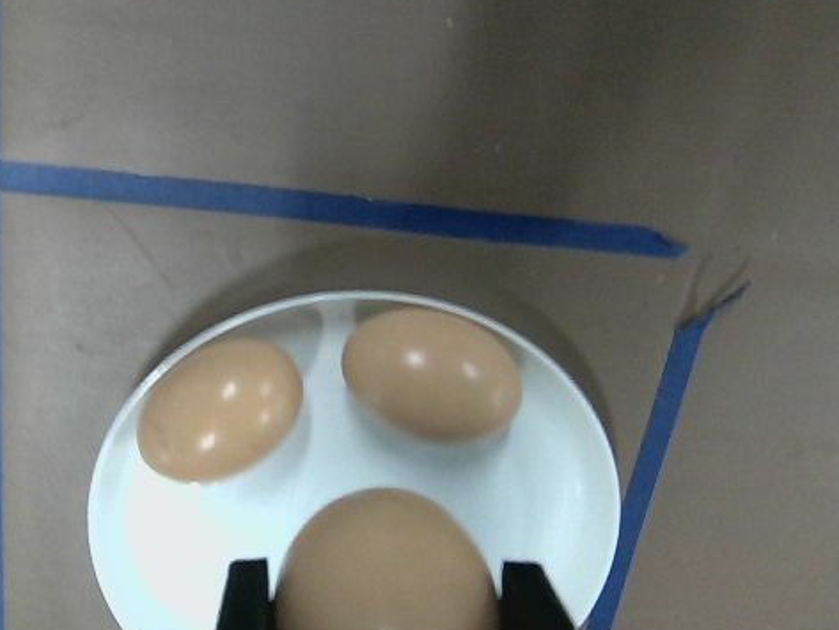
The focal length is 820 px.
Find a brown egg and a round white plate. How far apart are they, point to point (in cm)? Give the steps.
Brown egg: at (431, 371), depth ≈ 24.8 cm
Round white plate: at (531, 490), depth ≈ 29.6 cm
Difference across the image ≈ 6.2 cm
Depth difference = 29.6 - 24.8 = 4.8 cm
Straight-line distance = sqrt(difference across the image^2 + depth difference^2) = sqrt(6.2^2 + 4.8^2) = 7.8 cm
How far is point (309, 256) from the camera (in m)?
0.271
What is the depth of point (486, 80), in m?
0.251
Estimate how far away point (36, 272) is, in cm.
27.3
